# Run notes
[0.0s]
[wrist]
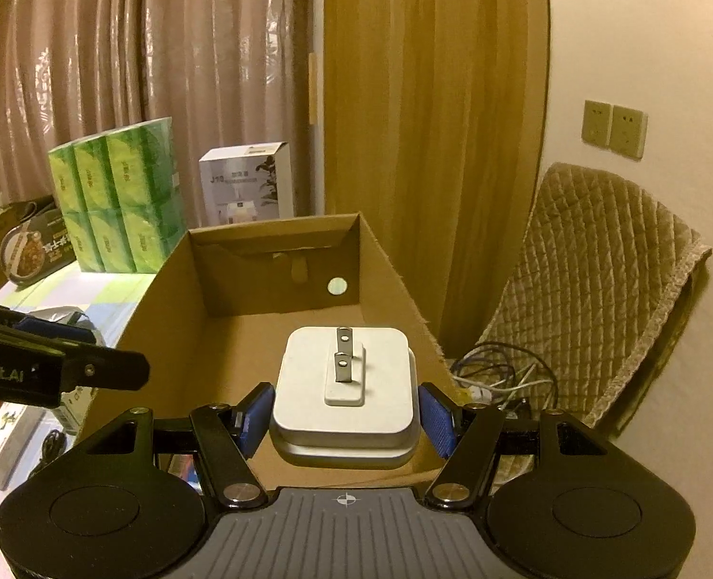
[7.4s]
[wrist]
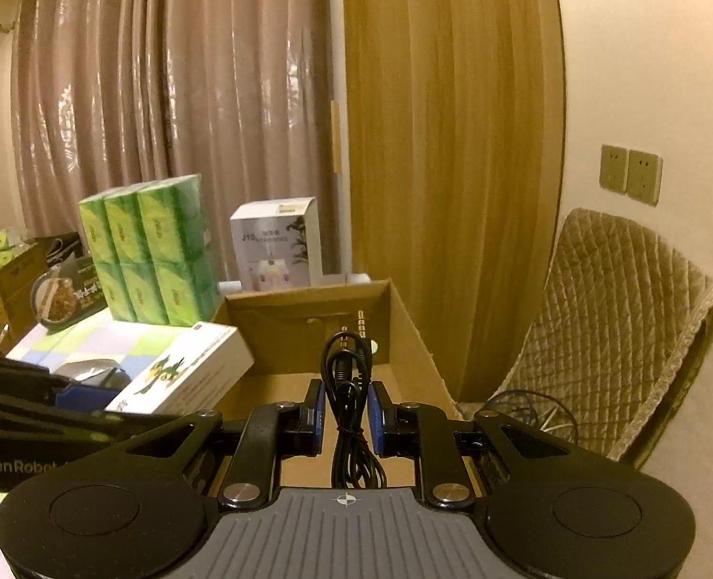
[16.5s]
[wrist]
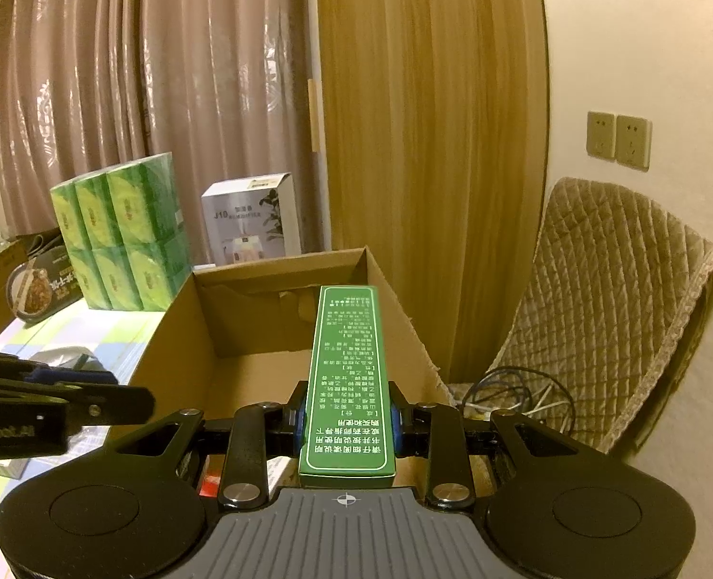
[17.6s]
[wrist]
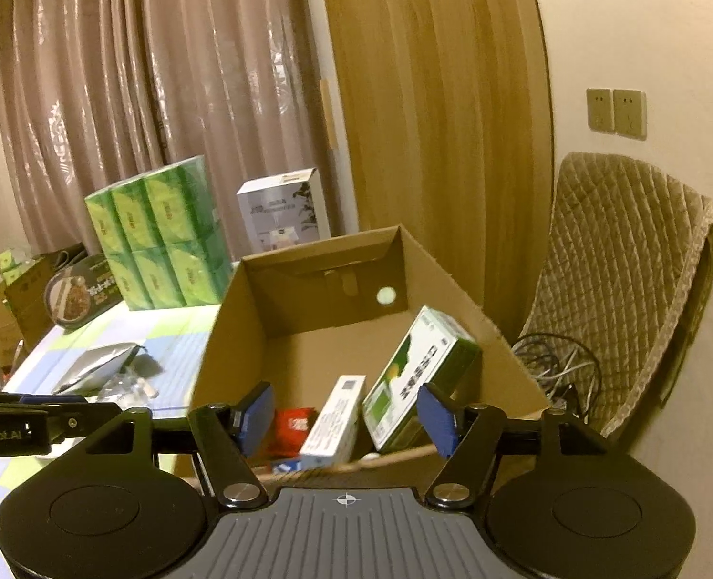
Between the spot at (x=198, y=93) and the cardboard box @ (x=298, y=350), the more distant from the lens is the spot at (x=198, y=93).
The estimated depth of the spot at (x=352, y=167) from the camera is 0.724 m.
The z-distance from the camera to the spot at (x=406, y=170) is 0.736 m.
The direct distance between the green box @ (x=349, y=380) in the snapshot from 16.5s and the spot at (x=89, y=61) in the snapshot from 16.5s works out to 1.845 m.
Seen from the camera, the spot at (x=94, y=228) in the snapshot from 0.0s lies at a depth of 0.520 m.
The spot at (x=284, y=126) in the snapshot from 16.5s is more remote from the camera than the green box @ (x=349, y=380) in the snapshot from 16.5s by 1.199 m.
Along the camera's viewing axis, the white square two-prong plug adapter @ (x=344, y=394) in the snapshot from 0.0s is 0.120 m out.
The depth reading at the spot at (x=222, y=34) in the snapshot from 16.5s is 1.133 m.
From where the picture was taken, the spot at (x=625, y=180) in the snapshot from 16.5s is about 0.479 m away.
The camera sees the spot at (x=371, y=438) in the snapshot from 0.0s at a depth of 0.112 m.
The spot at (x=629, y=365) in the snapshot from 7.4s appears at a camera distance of 0.452 m.
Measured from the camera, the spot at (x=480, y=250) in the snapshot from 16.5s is 0.798 m away.
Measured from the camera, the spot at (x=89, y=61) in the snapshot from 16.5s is 1.023 m away.
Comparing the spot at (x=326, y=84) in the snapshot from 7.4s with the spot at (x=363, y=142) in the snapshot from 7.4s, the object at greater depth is the spot at (x=326, y=84) in the snapshot from 7.4s.
